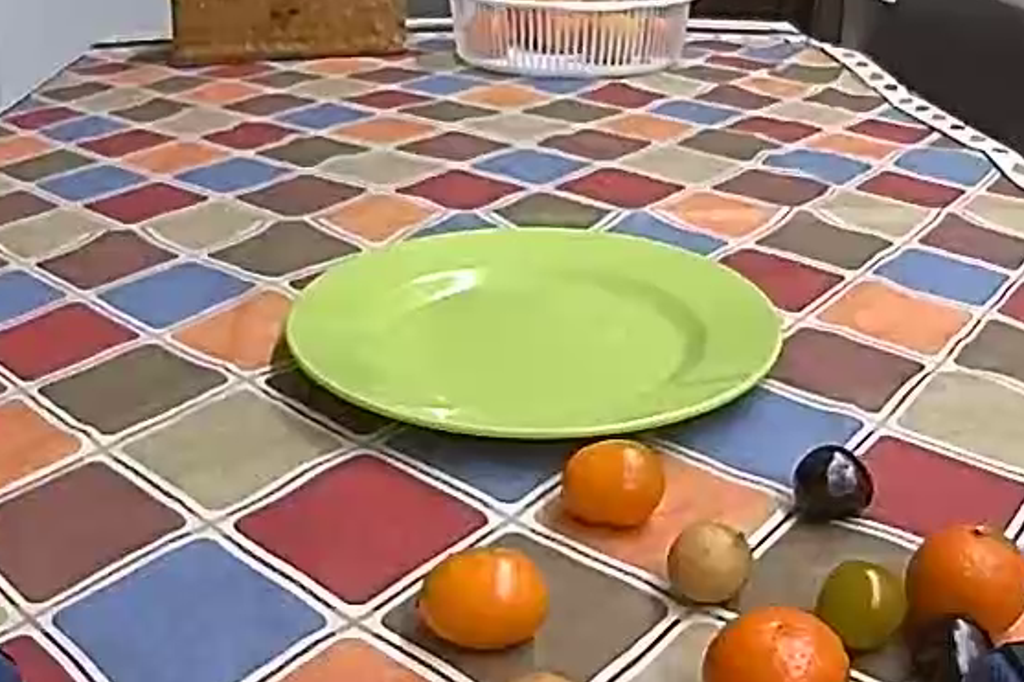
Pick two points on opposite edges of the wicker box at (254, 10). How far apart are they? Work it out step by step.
Physical span ~ 24.9 cm
Opposite edges: (173, 15), (404, 3)
Span in the image = sqrt((404 - 173)**2 + (15 - 3)**2) = 231 px
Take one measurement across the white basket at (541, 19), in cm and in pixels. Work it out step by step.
Physical span ~ 23.5 cm
Opposite edges: (453, 22), (686, 22)
Span in the image = 686 - 453 = 233 px
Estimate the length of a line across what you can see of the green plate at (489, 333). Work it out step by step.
Physical span ~ 21.7 cm
Opposite edges: (287, 333), (780, 333)
Span in the image = 780 - 287 = 493 px
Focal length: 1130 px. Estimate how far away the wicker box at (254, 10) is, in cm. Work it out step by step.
Distance = focal length * physical span / span in the image = 1130 * 24.9 / 231 = 121.8 cm
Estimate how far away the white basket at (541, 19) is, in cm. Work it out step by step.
Distance = focal length * physical span / span in the image = 1130 * 23.5 / 233 = 114.0 cm
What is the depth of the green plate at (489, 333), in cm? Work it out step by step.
Distance = focal length * physical span / span in the image = 1130 * 21.7 / 493 = 49.7 cm
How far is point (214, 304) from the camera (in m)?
0.568
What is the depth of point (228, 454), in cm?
43.6
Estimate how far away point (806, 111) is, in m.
0.964
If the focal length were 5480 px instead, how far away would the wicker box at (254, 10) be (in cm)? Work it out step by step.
Distance = focal length * physical span / span in the image = 5480 * 24.9 / 231 = 590.7 cm
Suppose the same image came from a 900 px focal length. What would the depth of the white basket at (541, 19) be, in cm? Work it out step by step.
Distance = focal length * physical span / span in the image = 900 * 23.5 / 233 = 90.8 cm
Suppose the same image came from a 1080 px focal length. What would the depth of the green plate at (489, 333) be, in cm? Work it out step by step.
Distance = focal length * physical span / span in the image = 1080 * 21.7 / 493 = 47.5 cm
